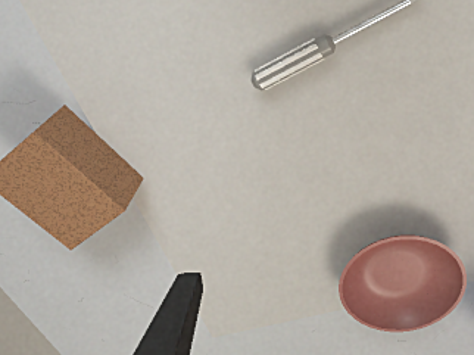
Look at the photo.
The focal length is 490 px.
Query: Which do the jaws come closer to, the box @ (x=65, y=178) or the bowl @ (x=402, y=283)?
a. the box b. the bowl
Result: a
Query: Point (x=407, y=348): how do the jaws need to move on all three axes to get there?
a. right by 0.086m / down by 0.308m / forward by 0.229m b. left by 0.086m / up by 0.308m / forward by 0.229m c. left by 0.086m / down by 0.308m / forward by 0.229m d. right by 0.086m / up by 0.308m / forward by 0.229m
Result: a
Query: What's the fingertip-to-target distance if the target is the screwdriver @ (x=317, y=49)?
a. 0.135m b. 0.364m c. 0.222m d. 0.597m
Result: c
